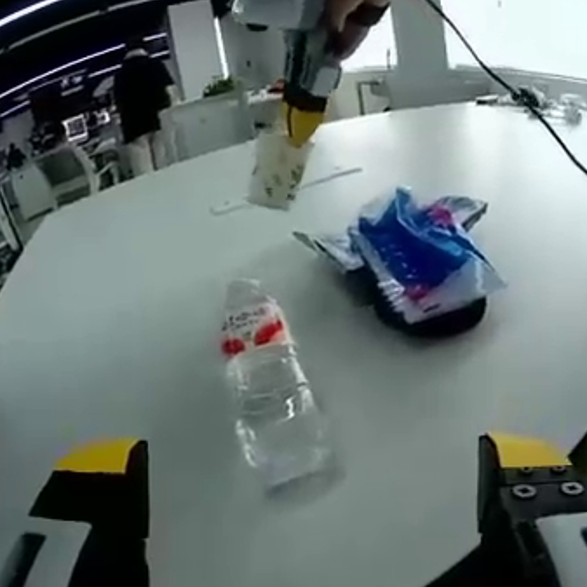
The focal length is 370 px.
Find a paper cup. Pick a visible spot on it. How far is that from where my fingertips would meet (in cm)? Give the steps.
Where the fingertips would meet: pixel (306, 422), depth ~ 12.4 cm
Paper cup: pixel (279, 161), depth ~ 37.6 cm
Ahead = object depth - fingertip depth = 37.6 - 12.4 = 25.2 cm
Right of the fingertips ~ -3.4 cm
Down from the fingertips ~ -17.7 cm
Total distance = sqrt(ahead**2 + right**2 + down**2) = sqrt(25.2**2 + (-3.4)**2 + (-17.7)**2) = 31.0 cm
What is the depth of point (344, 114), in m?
3.663
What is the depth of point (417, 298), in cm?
27.8
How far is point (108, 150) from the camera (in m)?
2.698
